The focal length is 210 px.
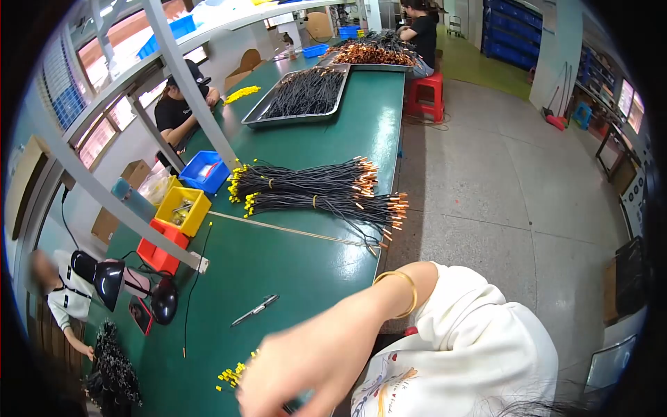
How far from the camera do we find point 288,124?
0.705 meters

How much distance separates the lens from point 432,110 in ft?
5.935

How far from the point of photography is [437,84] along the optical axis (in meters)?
1.449

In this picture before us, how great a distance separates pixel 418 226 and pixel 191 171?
123.4cm

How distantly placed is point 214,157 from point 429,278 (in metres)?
0.792

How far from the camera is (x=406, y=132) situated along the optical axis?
5.526 feet

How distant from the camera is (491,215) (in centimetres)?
121.5

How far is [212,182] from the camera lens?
620mm

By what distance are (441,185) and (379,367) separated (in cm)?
130.9

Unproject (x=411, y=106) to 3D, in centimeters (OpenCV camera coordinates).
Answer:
(74.9, -101.4, 173.6)

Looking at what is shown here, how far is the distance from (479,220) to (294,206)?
1.286 metres

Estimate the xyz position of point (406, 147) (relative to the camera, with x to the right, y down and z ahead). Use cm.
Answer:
(60.2, -53.9, 159.4)

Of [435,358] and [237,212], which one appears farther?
[237,212]

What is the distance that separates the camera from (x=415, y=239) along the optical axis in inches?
47.36

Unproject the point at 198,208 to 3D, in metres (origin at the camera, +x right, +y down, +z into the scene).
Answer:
(-0.375, -0.016, 0.518)

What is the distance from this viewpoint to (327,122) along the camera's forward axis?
692 millimetres

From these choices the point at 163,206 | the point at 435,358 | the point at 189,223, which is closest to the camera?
the point at 435,358

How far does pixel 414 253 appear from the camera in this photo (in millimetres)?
1162

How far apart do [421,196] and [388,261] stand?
1.680 ft

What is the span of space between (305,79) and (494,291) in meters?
0.975

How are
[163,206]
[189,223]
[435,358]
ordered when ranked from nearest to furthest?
[435,358] → [189,223] → [163,206]
